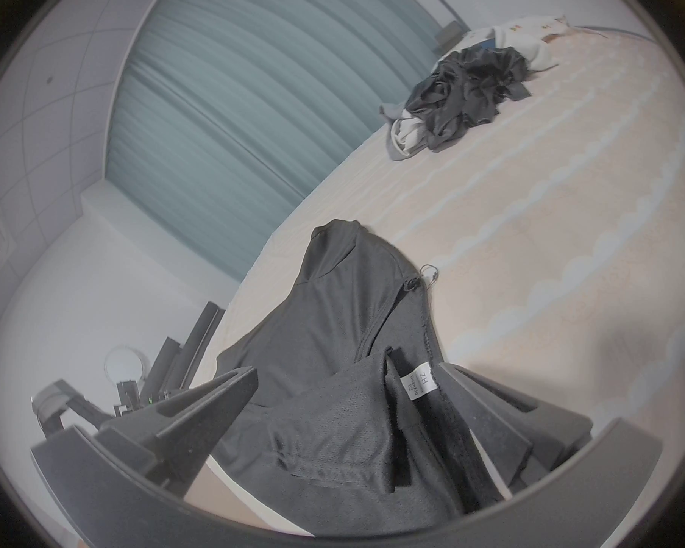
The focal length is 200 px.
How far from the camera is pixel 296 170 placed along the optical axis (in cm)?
149.7

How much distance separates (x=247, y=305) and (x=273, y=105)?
1.459 meters

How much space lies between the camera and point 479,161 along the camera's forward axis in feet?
0.624

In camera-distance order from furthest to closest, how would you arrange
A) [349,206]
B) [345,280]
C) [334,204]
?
1. [334,204]
2. [349,206]
3. [345,280]

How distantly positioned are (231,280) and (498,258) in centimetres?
275.7

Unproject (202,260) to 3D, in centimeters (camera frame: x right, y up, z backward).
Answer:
(-175.7, 16.7, -213.3)

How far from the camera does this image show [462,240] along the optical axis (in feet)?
0.517

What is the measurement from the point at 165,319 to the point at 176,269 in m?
0.596

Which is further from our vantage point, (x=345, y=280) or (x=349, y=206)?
(x=349, y=206)

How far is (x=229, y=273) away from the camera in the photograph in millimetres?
2435

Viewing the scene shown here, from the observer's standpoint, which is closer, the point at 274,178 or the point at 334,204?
the point at 334,204

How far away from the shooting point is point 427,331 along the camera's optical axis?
13.5 centimetres

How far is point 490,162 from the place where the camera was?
0.573ft

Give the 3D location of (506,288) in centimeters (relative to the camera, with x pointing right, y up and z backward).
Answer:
(11.0, -1.0, -10.7)

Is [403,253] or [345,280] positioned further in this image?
[345,280]

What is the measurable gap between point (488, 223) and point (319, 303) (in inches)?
8.74

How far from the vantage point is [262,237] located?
2.023 meters

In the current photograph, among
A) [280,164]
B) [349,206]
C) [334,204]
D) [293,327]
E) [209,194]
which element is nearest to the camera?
[293,327]

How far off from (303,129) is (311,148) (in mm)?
160

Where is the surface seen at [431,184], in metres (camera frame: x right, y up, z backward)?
(0.124, 0.125, -0.244)

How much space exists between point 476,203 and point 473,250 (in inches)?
2.32

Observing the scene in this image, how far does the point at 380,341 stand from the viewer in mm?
165

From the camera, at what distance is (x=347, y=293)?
0.240 metres
